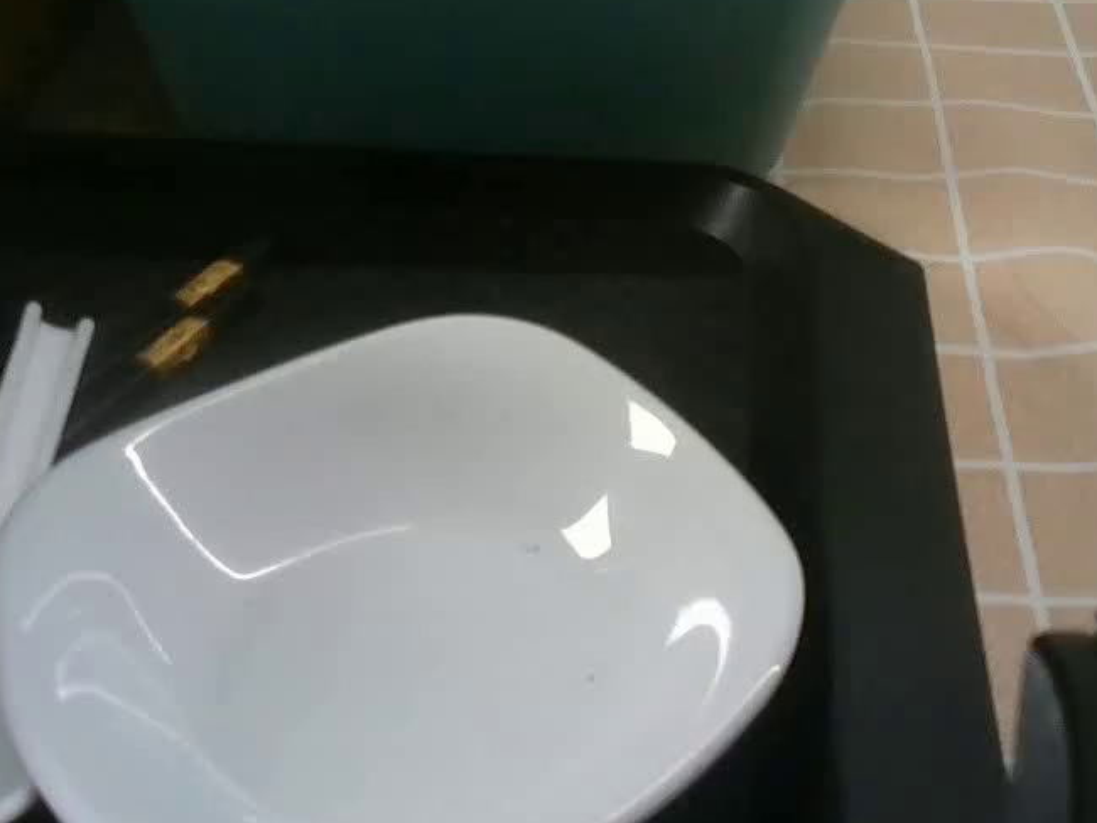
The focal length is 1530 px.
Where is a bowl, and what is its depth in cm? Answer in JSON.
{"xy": [399, 589], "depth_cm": 28.9}
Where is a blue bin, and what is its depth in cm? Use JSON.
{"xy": [375, 7], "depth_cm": 37.4}
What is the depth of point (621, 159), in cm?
41.6
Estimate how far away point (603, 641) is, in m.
0.279
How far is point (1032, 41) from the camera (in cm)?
48.6
